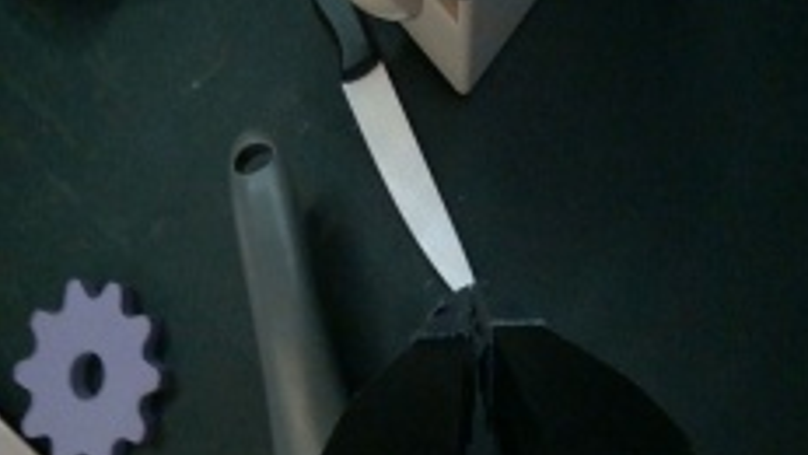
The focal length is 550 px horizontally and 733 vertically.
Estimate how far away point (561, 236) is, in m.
0.199
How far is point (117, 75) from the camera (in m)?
0.211
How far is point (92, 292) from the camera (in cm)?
20.0
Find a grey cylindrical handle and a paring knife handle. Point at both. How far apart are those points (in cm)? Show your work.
Grey cylindrical handle: at (306, 393), depth: about 17.3 cm
Paring knife handle: at (358, 50), depth: about 20.5 cm
Difference in the image plane: about 9.0 cm
Depth difference = 20.5 - 17.3 = 3.2 cm
Distance = sqrt(difference in the image plane^2 + depth difference^2) = sqrt(9.0^2 + 3.2^2) = 9.6 cm
